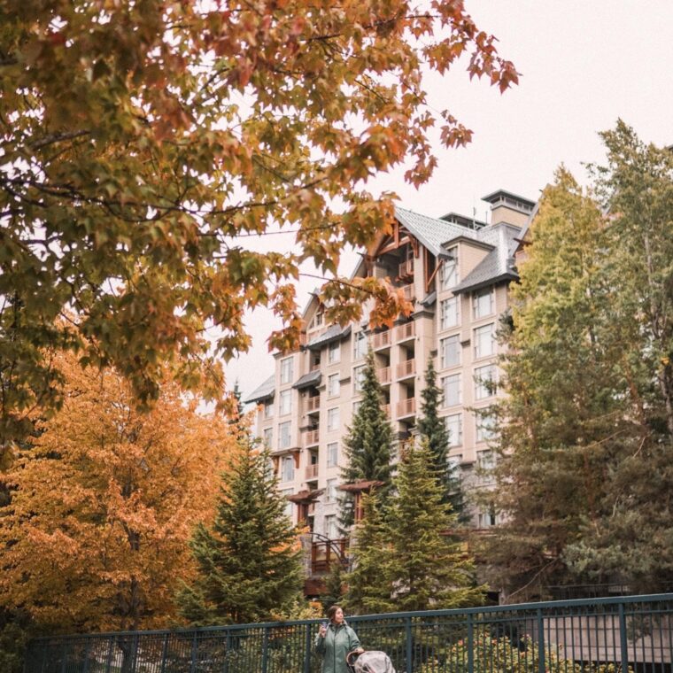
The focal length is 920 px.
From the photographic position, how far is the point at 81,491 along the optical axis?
2488 cm

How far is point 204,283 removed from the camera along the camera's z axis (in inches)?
420

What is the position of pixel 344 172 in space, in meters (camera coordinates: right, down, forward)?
(0.07, -1.45, 8.15)

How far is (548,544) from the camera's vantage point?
34938 mm

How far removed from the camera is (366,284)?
10.6 metres

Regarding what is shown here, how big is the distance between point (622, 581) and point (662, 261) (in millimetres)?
11913

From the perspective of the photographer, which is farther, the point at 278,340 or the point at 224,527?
the point at 224,527

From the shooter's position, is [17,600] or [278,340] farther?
[17,600]

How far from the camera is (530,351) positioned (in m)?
36.0

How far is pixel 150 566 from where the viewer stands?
2533 cm

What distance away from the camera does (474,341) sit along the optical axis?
54906 mm

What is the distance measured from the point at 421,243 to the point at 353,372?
33.6 feet

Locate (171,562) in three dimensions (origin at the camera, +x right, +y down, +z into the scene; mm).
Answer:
(-4777, 6544, 26719)

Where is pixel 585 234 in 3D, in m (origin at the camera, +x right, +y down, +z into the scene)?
(10.68, -4.38, 39.59)

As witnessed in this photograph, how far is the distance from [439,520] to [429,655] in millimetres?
15970

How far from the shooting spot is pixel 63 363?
85.7ft

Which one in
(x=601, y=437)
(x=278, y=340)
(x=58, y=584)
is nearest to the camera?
(x=278, y=340)

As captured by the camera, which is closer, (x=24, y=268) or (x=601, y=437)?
(x=24, y=268)

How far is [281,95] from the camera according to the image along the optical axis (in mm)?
9328

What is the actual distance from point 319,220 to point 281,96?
5.41 ft

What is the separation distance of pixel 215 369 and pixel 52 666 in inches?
644

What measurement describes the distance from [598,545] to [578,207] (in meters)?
15.8

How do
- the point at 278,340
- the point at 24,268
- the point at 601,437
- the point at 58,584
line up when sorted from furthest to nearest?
1. the point at 601,437
2. the point at 58,584
3. the point at 278,340
4. the point at 24,268
